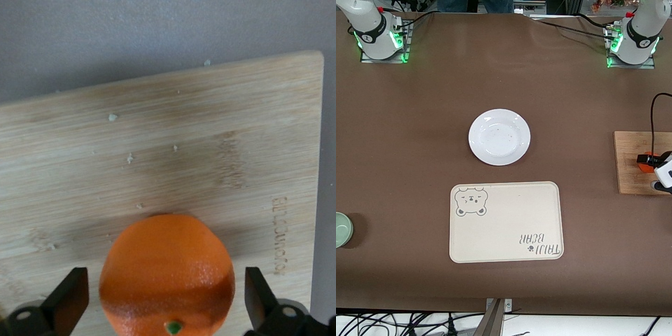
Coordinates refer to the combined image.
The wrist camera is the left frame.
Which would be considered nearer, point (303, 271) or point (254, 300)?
point (254, 300)

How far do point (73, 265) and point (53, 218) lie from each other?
0.123 ft

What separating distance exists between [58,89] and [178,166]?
7.7 cm

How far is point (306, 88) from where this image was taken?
0.14m

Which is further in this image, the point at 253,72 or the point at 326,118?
the point at 326,118

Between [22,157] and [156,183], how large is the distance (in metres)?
0.07

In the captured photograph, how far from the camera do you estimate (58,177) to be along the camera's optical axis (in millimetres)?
155

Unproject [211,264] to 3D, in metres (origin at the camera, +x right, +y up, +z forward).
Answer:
(0.022, -0.048, 0.133)

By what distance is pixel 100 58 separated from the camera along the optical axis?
145mm

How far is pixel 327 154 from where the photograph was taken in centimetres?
17.4

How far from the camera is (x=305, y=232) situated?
0.595 feet

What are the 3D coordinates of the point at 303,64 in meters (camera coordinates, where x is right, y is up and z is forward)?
(0.071, 0.054, 0.138)

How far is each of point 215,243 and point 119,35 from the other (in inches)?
4.73

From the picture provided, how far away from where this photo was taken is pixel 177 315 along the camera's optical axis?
12.4cm

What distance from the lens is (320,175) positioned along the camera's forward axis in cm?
18.0

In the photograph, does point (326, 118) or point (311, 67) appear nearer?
point (311, 67)

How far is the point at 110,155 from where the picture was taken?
0.497 feet
